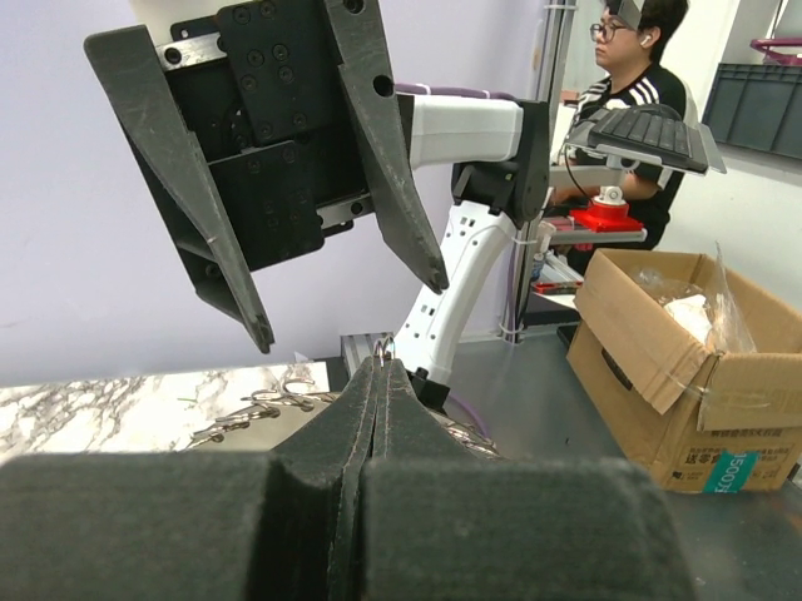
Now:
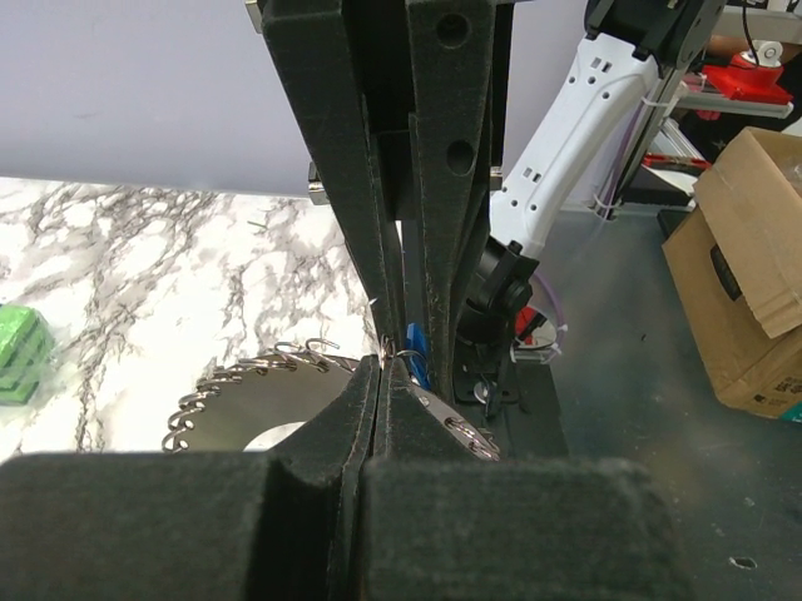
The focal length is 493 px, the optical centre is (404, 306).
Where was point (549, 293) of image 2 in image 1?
[475, 418]
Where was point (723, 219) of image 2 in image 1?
[601, 323]
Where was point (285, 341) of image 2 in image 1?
hidden
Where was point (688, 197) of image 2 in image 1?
[579, 312]
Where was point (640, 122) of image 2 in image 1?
[518, 258]
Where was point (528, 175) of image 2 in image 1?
[424, 311]
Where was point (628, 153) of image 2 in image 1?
[516, 284]
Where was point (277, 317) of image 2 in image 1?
hidden
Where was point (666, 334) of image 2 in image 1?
[586, 435]
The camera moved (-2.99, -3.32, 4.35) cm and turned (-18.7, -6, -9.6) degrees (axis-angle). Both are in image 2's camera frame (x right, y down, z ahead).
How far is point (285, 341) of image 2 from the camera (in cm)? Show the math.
In image 1: hidden, so can't triangulate
Depth by eye ≈ 54.7 cm
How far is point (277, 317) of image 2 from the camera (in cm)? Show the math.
In image 1: hidden, so can't triangulate
Depth by eye ≈ 57.0 cm
